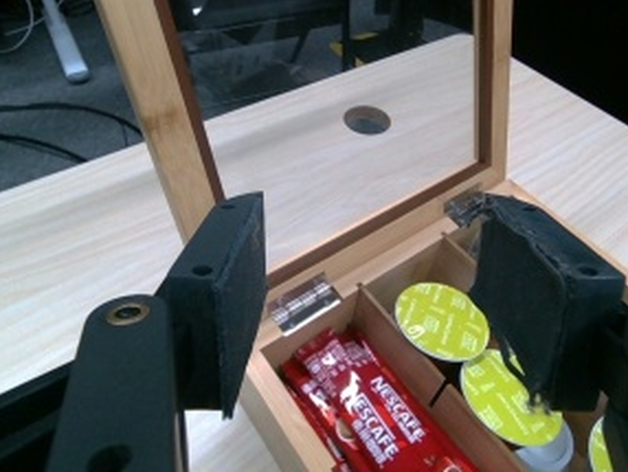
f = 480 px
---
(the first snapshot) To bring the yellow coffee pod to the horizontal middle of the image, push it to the left.
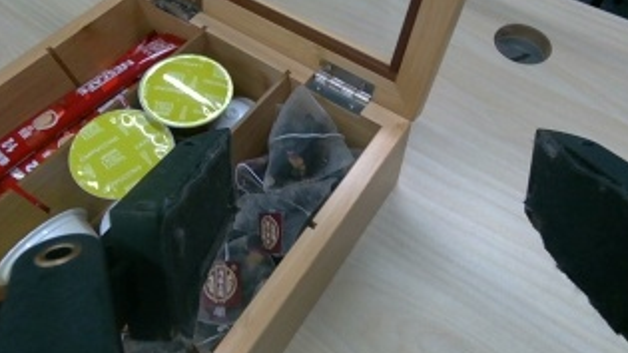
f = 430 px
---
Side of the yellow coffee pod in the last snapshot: left.
